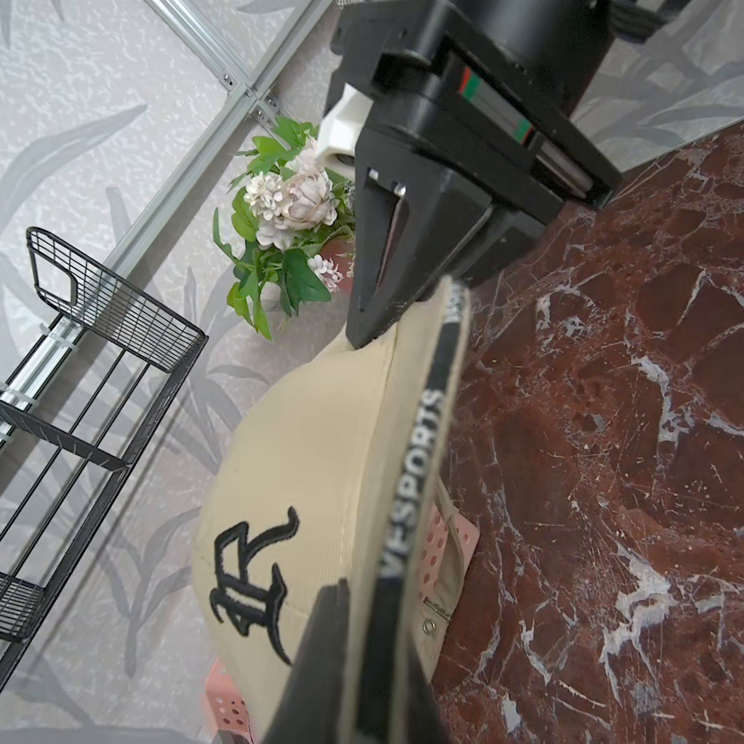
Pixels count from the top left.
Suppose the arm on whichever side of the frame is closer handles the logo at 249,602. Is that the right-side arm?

No

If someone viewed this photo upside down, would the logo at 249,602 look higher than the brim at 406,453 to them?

Yes

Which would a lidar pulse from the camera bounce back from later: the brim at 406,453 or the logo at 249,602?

The logo

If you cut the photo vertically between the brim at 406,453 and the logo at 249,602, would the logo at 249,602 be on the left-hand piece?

Yes

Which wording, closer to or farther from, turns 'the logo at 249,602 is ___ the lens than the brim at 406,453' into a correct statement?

Farther from

